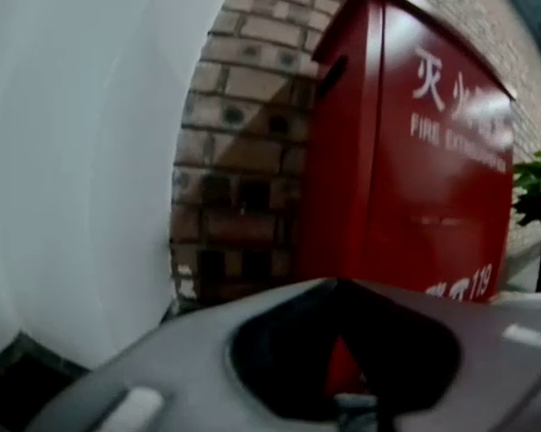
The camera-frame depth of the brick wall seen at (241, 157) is 31 cm.
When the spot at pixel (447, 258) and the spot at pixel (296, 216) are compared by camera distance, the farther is the spot at pixel (296, 216).
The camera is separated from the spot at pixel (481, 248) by 16 cm.
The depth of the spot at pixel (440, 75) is 11 cm.
